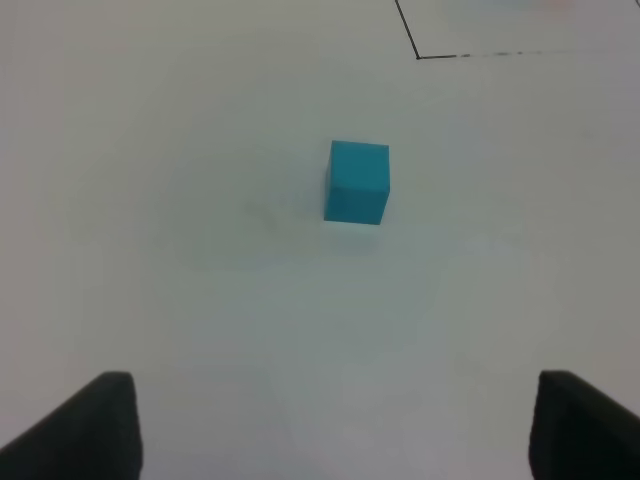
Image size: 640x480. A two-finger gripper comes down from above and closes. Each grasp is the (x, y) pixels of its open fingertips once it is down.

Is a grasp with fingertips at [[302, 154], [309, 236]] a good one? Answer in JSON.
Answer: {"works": false, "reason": "slips"}

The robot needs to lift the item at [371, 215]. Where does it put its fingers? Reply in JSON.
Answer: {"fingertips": [[311, 190], [399, 194]]}

